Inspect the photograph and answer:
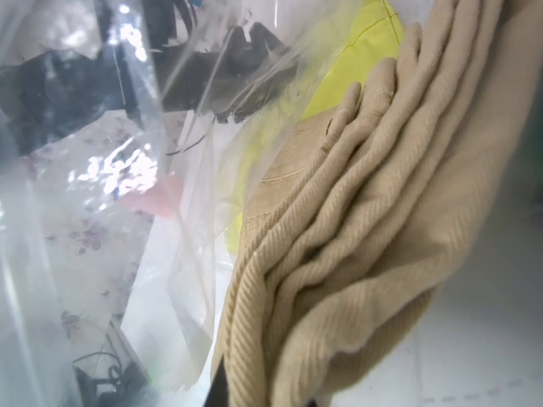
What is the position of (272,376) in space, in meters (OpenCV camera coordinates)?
(0.000, 0.043, 0.071)

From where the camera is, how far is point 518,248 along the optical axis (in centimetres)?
17.5

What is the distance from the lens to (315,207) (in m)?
0.095

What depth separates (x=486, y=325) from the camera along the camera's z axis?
175 millimetres

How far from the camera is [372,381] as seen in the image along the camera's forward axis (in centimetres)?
21.1

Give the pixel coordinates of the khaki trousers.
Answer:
(367, 211)

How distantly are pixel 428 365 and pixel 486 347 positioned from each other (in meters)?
0.037

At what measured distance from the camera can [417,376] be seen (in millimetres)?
192

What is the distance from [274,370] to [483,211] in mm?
84

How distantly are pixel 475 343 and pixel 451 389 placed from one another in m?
0.032

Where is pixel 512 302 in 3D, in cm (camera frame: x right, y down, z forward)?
(14.6, 5.6, 17.0)

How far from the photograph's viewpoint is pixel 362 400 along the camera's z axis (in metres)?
0.212

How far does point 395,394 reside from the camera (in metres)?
0.198

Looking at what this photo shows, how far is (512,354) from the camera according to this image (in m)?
0.164
